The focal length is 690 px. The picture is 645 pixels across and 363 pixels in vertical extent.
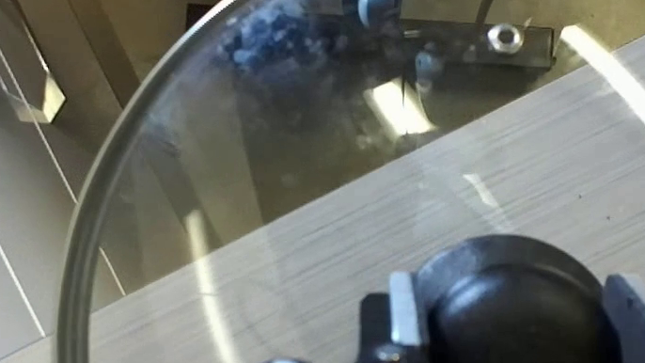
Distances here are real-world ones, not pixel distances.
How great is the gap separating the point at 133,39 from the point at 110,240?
1.139 meters

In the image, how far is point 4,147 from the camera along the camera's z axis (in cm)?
65.8

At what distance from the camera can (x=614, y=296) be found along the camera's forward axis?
0.505 ft

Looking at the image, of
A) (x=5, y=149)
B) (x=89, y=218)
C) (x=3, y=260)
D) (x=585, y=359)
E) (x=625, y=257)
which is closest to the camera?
(x=585, y=359)

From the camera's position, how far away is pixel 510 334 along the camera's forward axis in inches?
5.76

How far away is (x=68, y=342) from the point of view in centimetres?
20.8

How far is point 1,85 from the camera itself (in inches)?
28.90

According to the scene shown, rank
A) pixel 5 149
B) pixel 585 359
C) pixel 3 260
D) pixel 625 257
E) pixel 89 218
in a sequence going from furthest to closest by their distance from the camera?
pixel 5 149 > pixel 3 260 > pixel 625 257 > pixel 89 218 > pixel 585 359

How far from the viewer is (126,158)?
21.5cm

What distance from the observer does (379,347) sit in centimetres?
12.4

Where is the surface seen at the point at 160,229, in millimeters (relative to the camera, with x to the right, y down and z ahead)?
(-50, 15, 219)

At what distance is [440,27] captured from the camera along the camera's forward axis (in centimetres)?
21.8

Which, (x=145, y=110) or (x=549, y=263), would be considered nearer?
(x=549, y=263)

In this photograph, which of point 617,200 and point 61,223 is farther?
point 61,223

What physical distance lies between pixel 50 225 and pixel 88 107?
0.368m

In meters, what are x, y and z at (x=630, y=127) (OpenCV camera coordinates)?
(0.127, -0.023, 0.277)

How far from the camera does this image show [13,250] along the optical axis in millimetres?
566

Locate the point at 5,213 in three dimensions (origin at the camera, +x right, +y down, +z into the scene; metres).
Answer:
(-0.257, 0.027, 0.590)

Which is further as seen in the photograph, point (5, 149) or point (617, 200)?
point (5, 149)

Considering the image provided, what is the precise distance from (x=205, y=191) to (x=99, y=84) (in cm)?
95.5

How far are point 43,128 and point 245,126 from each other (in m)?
0.633

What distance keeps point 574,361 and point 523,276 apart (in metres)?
0.022
